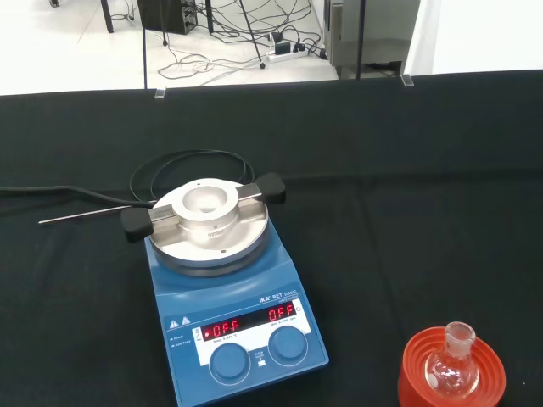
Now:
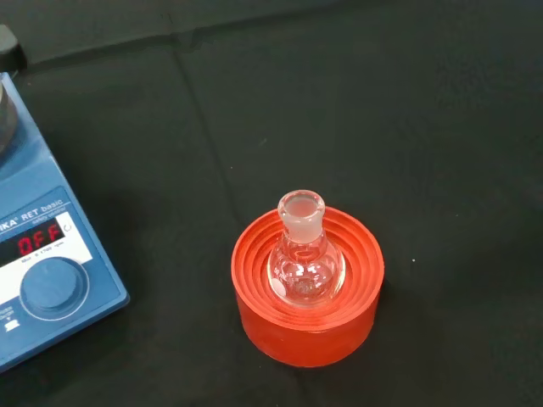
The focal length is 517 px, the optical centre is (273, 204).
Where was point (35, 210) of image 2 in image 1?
[280, 293]
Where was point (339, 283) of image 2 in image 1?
[473, 387]
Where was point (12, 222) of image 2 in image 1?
[267, 298]
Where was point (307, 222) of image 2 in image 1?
[462, 344]
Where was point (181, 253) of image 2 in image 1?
[359, 341]
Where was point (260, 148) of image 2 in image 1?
[417, 277]
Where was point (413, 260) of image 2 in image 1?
[523, 383]
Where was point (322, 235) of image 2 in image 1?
[469, 354]
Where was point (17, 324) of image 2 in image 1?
[264, 363]
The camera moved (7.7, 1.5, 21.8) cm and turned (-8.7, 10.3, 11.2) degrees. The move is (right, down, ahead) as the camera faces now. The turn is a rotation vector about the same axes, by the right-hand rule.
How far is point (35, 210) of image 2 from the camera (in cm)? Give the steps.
Match in image 1: (280, 293)
Lens distortion: small
Without the rotation = (280, 293) rotated by (8.7, -10.3, -11.2) degrees = (197, 221)
Parallax in x = 197 - 35 = 162 px
Pixels from centre = 197 - 273 = -76 px
Depth = (focal length × move right - pixels from centre × move ahead) / parallax = (517 × 7.7 - (-76) × 21.8) / 162 = (3980.9 - (-1656.8)) / 162 = 5637.7 / 162 = 34.8 cm
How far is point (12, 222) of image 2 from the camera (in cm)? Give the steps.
Match in image 1: (267, 298)
Lens distortion: small
Without the rotation = (267, 298) rotated by (8.7, -10.3, -11.2) degrees = (185, 228)
Parallax in x = 185 - 12 = 173 px
Pixels from centre = 185 - 273 = -88 px
Depth = (focal length × move right - pixels from centre × move ahead) / parallax = (517 × 7.7 - (-88) × 21.8) / 173 = (3980.9 - (-1918.4)) / 173 = 5899.3 / 173 = 34.1 cm
